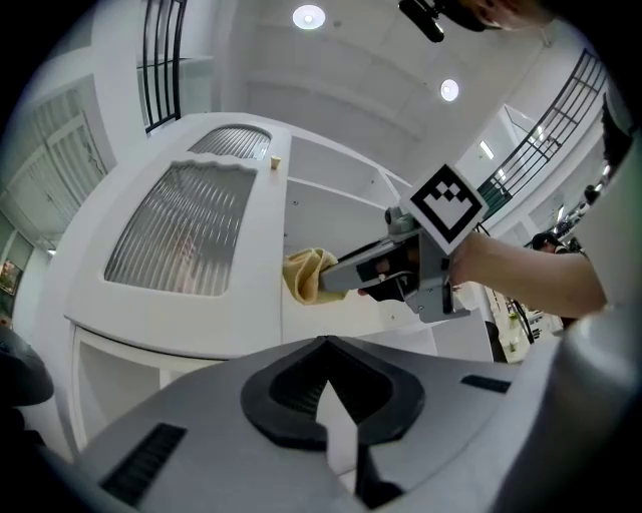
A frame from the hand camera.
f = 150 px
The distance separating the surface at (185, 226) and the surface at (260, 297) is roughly 14 cm.
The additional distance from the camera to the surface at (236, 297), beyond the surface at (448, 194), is 4 cm.
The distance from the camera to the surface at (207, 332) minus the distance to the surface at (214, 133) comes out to -17 cm.
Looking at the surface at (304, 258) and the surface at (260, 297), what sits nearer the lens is the surface at (260, 297).
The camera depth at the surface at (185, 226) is 16 cm.
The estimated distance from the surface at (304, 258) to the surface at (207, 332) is 13 cm.
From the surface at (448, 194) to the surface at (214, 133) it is 53 cm.
